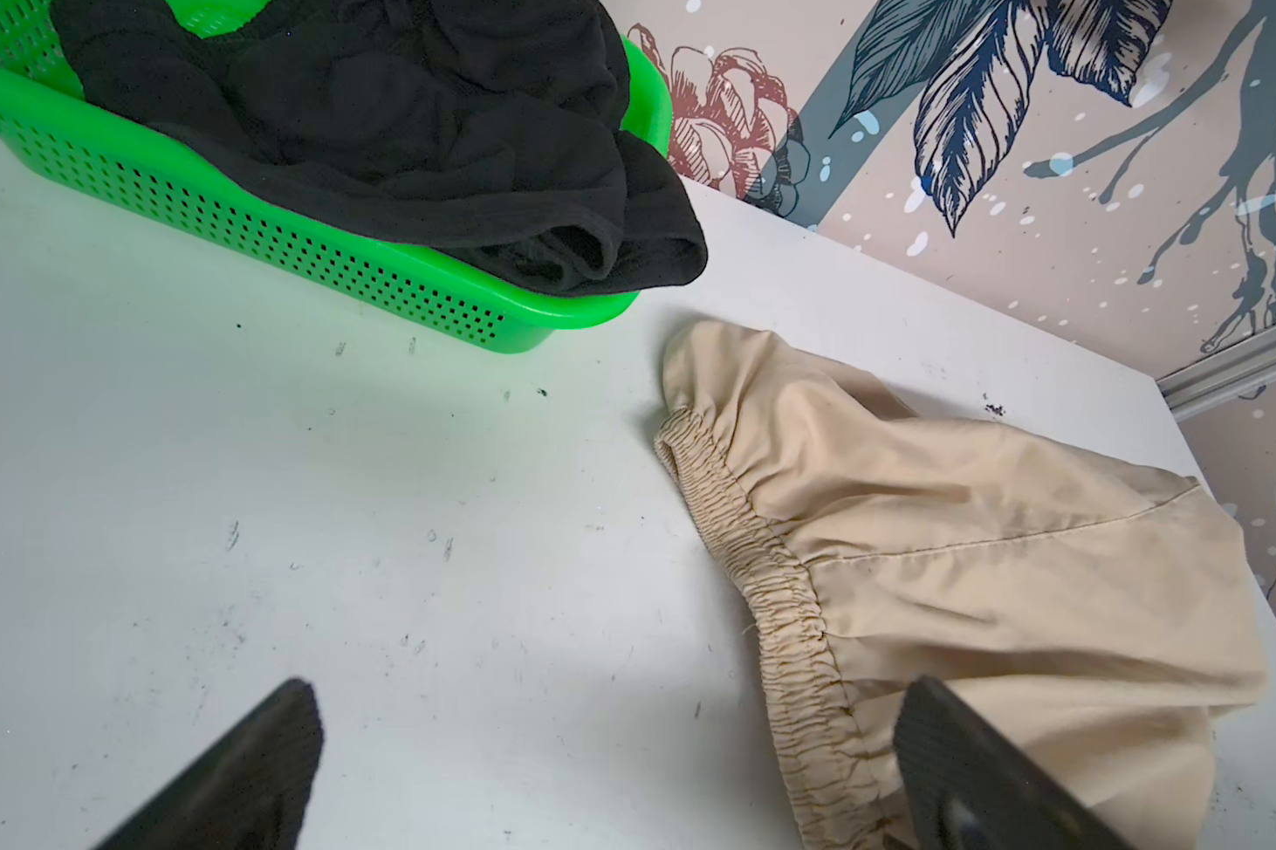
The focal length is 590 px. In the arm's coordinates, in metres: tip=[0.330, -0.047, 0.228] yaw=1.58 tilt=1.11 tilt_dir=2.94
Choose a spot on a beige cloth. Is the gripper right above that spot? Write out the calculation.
Beige cloth: at (1002, 562)
Going straight down, the gripper lands at: (404, 772)
Gap right in the image ≈ 0.297 m
Gap up in the image ≈ 0.091 m
Image right, in the arm's axes = (cos(yaw), sin(yaw)) = (cos(1.58), sin(1.58)) = (-0.009, 1.000)
Image up, in the arm's axes = (-sin(yaw), cos(yaw)) = (-1.000, -0.009)
Move = gap right × image right + gap up × image up = 0.297 × (-0.009, 1.000) + 0.091 × (-1.000, -0.009) = (-0.094, 0.296) m
Target = tip + move = (0.330, -0.047) + (-0.094, 0.296) = (0.236, 0.249) m
Length of the move = √((-0.094)² + 0.296²) = 0.311 m
Lined up (within 0.02 m)? 0.311 ≥ 0.02, so no
